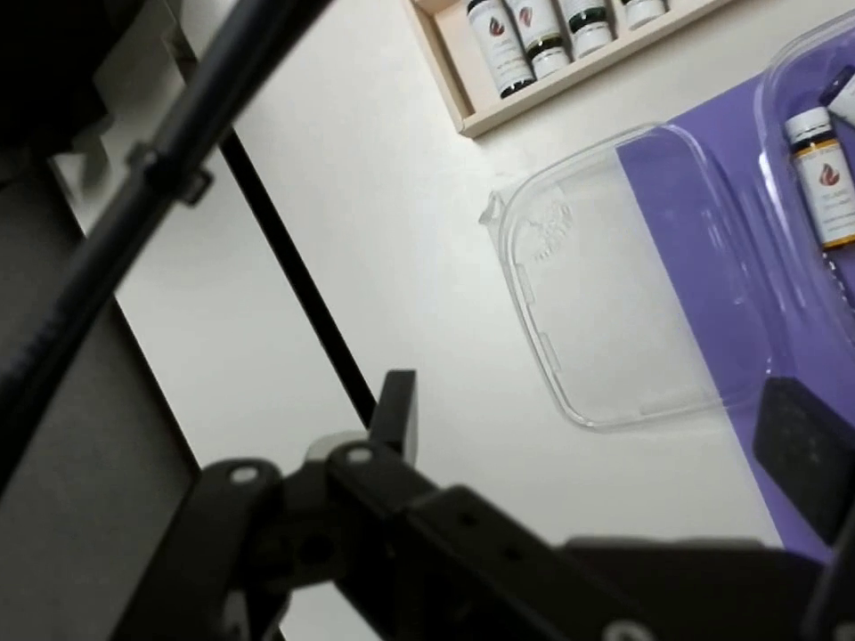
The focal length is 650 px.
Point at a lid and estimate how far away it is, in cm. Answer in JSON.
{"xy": [626, 252], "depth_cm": 41.5}
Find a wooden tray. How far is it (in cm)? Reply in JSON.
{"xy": [479, 109], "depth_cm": 42.7}
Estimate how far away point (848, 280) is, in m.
0.38
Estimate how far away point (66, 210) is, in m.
0.54
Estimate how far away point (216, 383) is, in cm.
51.9
